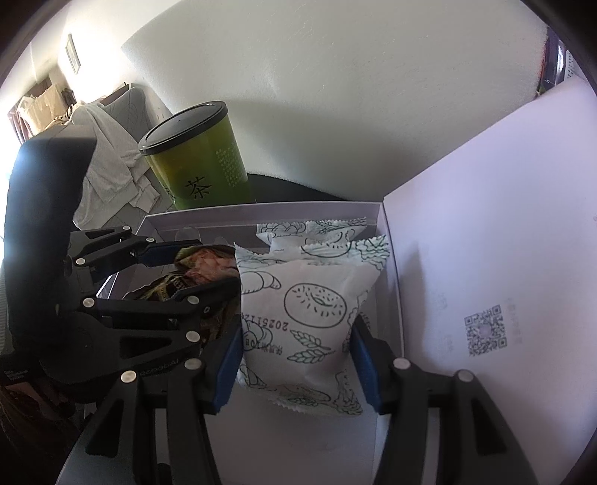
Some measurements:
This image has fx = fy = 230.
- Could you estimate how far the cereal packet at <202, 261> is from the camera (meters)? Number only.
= 0.159
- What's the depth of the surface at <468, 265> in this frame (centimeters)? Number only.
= 8.9
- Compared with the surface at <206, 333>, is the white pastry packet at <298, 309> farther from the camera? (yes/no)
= No
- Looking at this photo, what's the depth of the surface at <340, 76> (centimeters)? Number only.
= 11.8
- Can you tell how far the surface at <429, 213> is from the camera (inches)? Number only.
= 4.7
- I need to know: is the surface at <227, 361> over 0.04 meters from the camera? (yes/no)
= Yes
